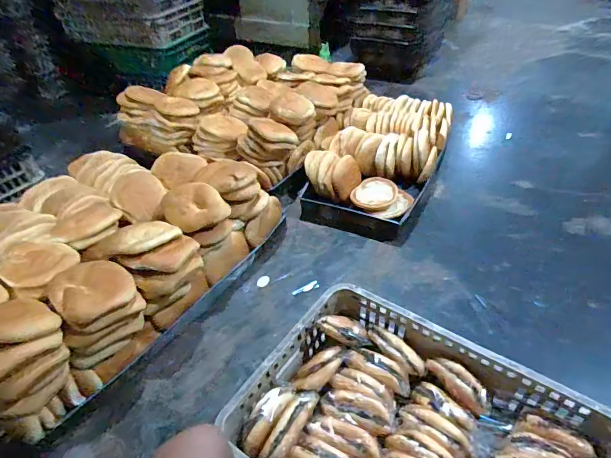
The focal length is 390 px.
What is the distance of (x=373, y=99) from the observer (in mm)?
1823

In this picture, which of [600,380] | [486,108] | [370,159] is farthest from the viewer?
[486,108]

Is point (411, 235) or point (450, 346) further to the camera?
point (411, 235)

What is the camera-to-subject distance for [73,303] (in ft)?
2.687

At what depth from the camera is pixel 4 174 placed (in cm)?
156.3

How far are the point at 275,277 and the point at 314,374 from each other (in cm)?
41.4

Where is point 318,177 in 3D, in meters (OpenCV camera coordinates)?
(0.052, -0.183, 1.412)

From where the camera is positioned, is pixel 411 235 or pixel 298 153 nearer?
pixel 411 235

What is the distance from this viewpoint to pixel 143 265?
0.917 meters

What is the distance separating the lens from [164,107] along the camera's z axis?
1.561 meters

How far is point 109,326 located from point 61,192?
2.270ft

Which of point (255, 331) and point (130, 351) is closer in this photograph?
point (130, 351)

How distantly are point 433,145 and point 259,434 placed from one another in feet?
3.860

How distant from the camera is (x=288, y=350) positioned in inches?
33.31

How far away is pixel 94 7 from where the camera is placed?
1.863m

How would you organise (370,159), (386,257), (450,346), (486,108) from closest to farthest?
(450,346) < (386,257) < (370,159) < (486,108)

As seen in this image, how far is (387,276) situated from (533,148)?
1246 millimetres

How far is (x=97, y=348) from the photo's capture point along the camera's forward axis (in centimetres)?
87.1

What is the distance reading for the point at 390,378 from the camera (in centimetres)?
79.4

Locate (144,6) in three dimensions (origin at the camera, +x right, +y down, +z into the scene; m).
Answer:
(-0.773, -1.083, 1.994)

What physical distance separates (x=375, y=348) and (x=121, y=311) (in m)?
0.545

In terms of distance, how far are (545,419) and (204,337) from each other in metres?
0.800

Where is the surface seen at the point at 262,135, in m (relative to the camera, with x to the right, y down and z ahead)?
(-0.140, -0.314, 1.341)
